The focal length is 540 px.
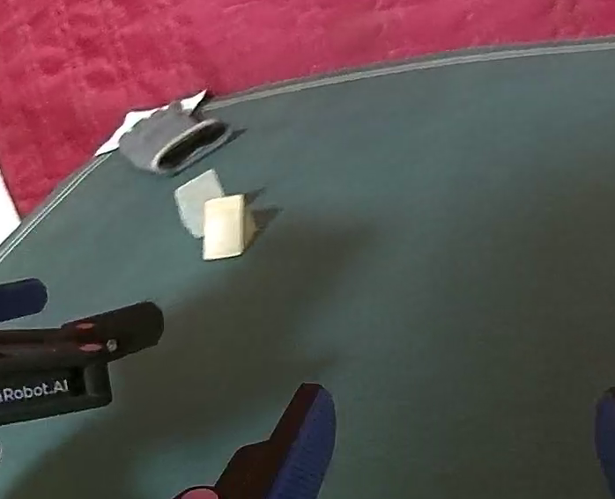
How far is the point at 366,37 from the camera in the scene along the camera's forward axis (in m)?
0.601

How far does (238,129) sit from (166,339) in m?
0.312

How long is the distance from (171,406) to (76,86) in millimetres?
700

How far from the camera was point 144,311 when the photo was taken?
226mm

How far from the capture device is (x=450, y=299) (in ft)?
0.808

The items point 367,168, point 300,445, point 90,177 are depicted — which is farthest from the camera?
point 90,177

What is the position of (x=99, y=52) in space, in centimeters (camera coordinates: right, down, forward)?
(-33.0, -28.5, 74.2)

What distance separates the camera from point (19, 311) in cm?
27.2

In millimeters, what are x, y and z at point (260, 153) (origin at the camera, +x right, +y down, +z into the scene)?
(-44, -84, 481)

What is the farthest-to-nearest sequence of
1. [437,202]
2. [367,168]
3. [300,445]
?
[367,168]
[437,202]
[300,445]

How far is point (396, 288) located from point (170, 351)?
12.8 centimetres

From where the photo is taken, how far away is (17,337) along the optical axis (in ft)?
0.568

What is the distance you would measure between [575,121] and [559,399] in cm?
24.7

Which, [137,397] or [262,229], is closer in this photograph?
[137,397]

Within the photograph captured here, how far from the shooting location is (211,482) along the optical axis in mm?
209

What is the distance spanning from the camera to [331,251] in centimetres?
31.5

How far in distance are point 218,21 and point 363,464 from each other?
0.609 meters

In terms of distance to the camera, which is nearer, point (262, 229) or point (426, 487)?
point (426, 487)

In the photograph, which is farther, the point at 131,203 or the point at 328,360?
the point at 131,203

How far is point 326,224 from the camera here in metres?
0.342

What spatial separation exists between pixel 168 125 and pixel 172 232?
22.7 cm

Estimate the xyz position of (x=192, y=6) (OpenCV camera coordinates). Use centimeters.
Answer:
(-16.7, -31.0, 65.5)

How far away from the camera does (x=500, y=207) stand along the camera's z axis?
0.293 m
